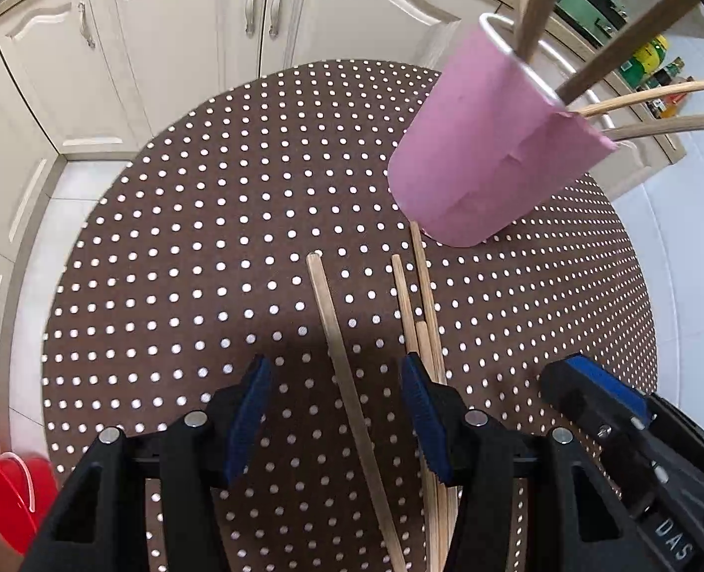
Distance of the single loose pale wooden chopstick @ (x=335, y=344) from the lens?
=> Approx. 13.7 cm
Of pixel (x=151, y=468) and pixel (x=372, y=364), which one is farther from the camera?
=> Pixel (x=372, y=364)
How far does the camera sit from pixel (x=275, y=144)?
=> Approx. 15.9 cm
Compare the depth of pixel (x=579, y=295) and pixel (x=97, y=318); which is closer to the camera?
=> Pixel (x=97, y=318)
